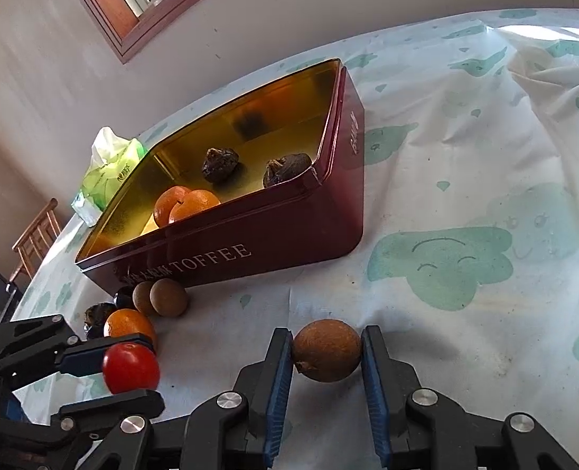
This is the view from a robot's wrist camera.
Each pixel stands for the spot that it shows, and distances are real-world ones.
From the point at (141, 5), how far is the point at (82, 61)? 0.305 meters.
From the point at (539, 411), how far is the point at (155, 275)? 0.225 meters.
From the point at (398, 334), how far is the point at (497, 224)? 0.069 meters.
I want to know how far the point at (539, 411) is from the camera. 0.069 meters.
How far into the scene is the point at (155, 275), counting from the camera? 0.211 meters.
How far away does the point at (398, 334) sit from the point where this was shot? 0.118 meters.
